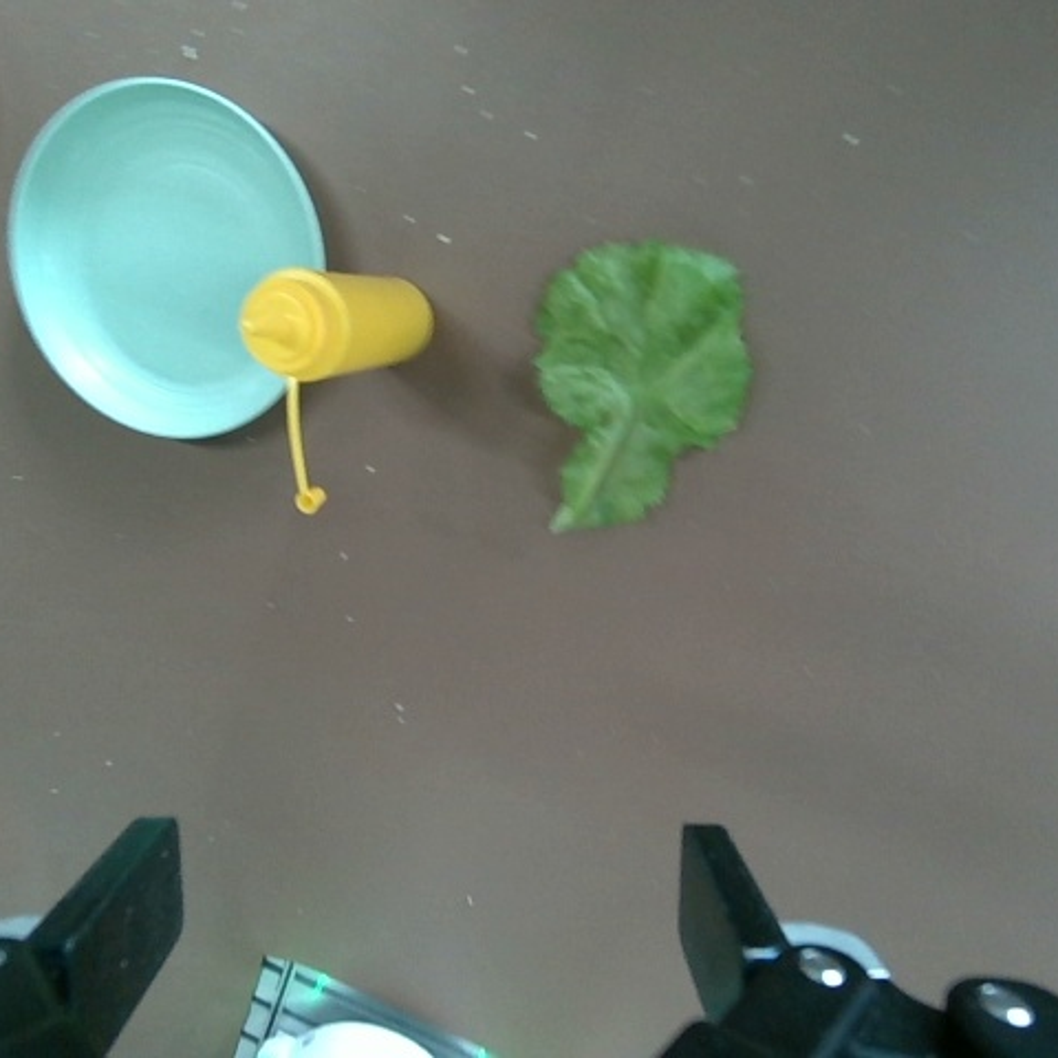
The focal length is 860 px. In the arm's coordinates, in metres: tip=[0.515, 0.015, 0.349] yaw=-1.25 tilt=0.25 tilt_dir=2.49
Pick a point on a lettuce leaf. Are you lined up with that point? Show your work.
Lettuce leaf: at (644, 364)
Where the gripper would land: (592, 490)
Gap right in the picture ~ 0.026 m
Gap up in the picture ~ 0.069 m
Picture right, in the arm's axes = (cos(yaw), sin(yaw)) = (cos(-1.25), sin(-1.25)) = (0.315, -0.949)
Picture up, in the arm's axes = (-sin(yaw), cos(yaw)) = (0.949, 0.315)
Move = gap right * picture right + gap up * picture up = 0.026 * (0.315, -0.949) + 0.069 * (0.949, 0.315) = (0.074, -0.003) m
Target = tip + move = (0.515, 0.015) + (0.074, -0.003) = (0.589, 0.012) m
Length of the move = sqrt(0.074**2 + (-0.003)**2) = 0.074 m
Lined up (within 0.02 m)? 0.074 >= 0.02, so no
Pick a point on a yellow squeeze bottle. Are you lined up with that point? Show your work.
Yellow squeeze bottle: at (309, 325)
Where the gripper would land: (592, 490)
Gap right in the picture ~ -0.105 m
Gap up in the picture ~ 0.094 m
Picture right, in the arm's axes = (cos(yaw), sin(yaw)) = (cos(-1.25), sin(-1.25)) = (0.315, -0.949)
Picture up, in the arm's axes = (-sin(yaw), cos(yaw)) = (0.949, 0.315)
Move = gap right * picture right + gap up * picture up = -0.105 * (0.315, -0.949) + 0.094 * (0.949, 0.315) = (0.056, 0.129) m
Target = tip + move = (0.515, 0.015) + (0.056, 0.129) = (0.571, 0.144) m
Length of the move = sqrt(0.056**2 + 0.129**2) = 0.141 m
Lined up (within 0.02 m)? 0.141 >= 0.02, so no
